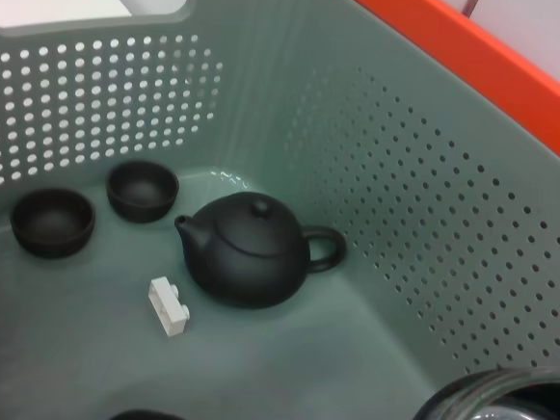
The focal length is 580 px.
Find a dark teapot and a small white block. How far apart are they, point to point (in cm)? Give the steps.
Dark teapot: at (250, 262), depth: about 35.8 cm
Small white block: at (170, 307), depth: about 34.9 cm
Difference in the image plane: about 5.4 cm
Depth difference = 35.8 - 34.9 = 0.9 cm
Distance = sqrt(difference in the image plane^2 + depth difference^2) = sqrt(5.4^2 + 0.9^2) = 5.5 cm
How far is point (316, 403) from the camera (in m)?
0.34
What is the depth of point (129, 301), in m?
0.37
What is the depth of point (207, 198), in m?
0.45
